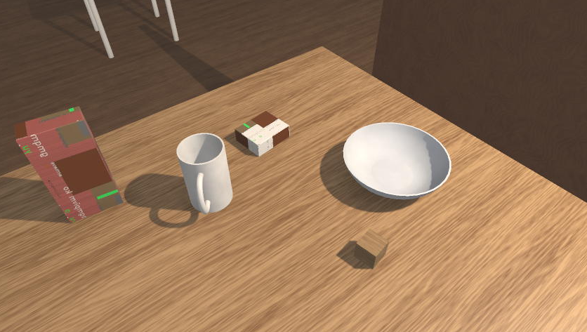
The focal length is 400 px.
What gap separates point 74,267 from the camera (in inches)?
23.63

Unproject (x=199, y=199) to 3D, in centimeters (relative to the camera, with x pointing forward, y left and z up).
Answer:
(59.3, 14.1, -5.0)

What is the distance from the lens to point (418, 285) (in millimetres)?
575

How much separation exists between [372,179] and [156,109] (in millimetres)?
1436

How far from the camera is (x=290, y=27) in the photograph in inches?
97.21

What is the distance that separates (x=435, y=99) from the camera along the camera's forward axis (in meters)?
1.150

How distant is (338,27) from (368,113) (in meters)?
1.772

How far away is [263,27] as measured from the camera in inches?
97.29

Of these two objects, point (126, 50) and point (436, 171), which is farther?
point (126, 50)

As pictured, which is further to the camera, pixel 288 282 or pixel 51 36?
pixel 51 36

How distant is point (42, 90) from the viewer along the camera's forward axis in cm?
199.6

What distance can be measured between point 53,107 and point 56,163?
61.65 inches

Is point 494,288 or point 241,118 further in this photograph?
point 241,118

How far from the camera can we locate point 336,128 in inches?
32.63

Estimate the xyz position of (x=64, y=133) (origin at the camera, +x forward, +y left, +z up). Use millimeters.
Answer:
(556, 322, 46)

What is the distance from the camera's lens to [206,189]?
2.070 feet

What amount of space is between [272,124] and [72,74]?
178.2cm

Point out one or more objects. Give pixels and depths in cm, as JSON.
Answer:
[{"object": "mug", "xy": [206, 172], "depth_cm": 60.4}, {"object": "bowl", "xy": [397, 160], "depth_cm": 75.4}, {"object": "box", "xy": [262, 133], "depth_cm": 77.1}]
